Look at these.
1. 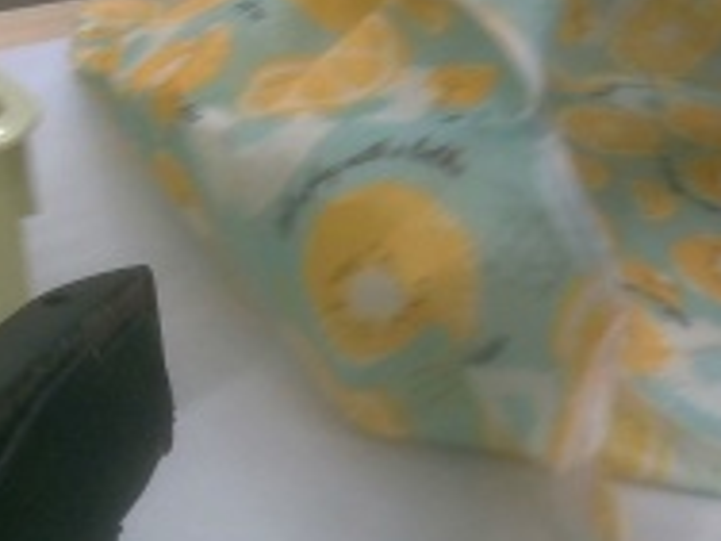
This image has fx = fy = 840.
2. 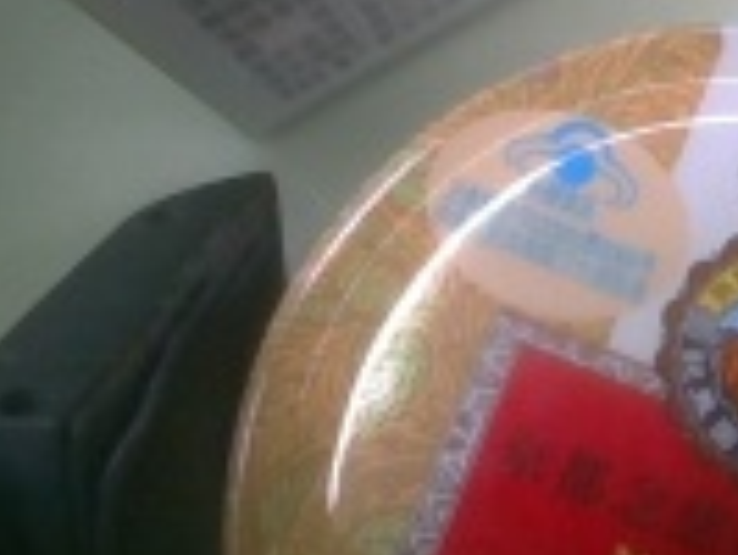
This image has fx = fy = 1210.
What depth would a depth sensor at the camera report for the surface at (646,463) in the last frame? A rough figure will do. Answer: Depth: 83 mm.
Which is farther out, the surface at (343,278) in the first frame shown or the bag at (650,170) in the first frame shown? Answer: The bag at (650,170) in the first frame shown is farther.
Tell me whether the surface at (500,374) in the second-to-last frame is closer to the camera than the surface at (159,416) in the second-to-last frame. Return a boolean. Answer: False
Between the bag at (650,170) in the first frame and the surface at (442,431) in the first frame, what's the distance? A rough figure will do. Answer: I get 158 mm.
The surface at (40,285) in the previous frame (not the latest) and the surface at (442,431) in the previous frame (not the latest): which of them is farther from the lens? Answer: The surface at (40,285) in the previous frame (not the latest) is further away.
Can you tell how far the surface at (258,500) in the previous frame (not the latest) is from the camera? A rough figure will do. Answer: Roughly 215 mm.
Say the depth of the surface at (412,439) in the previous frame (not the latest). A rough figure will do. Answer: Looks like 232 mm.
